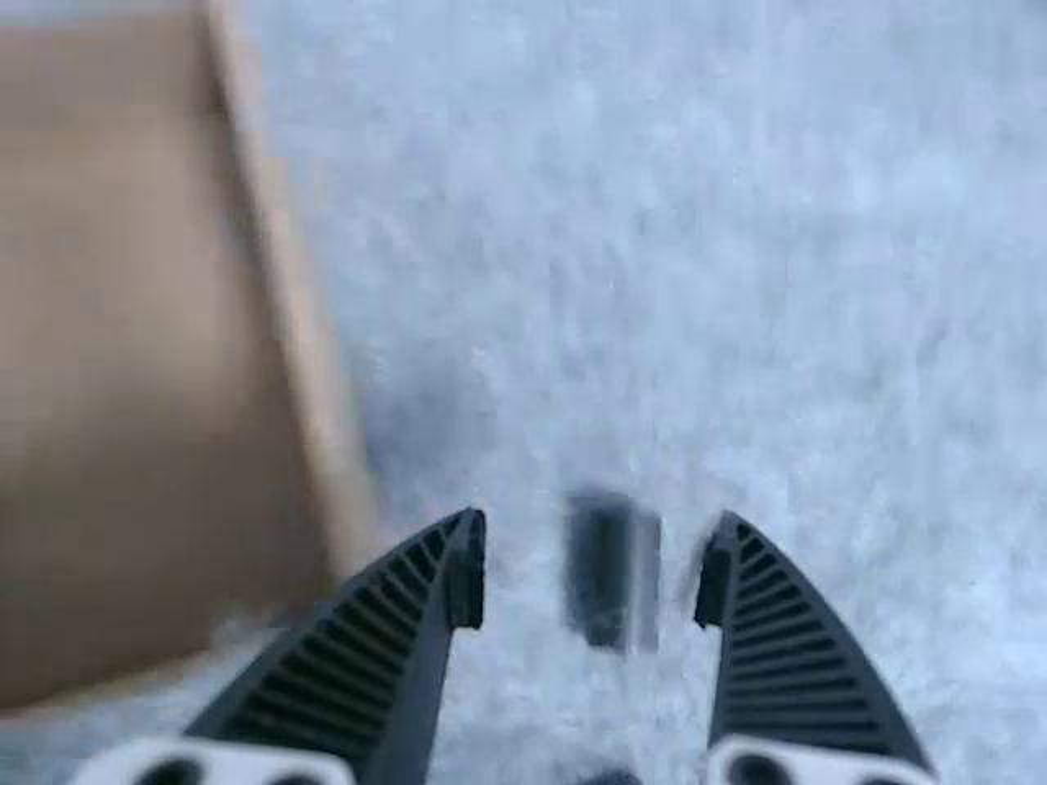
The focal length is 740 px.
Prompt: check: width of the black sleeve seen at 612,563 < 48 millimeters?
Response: Yes

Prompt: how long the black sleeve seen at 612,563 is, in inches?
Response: 1.6 inches

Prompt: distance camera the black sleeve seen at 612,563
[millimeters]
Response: 191 millimeters

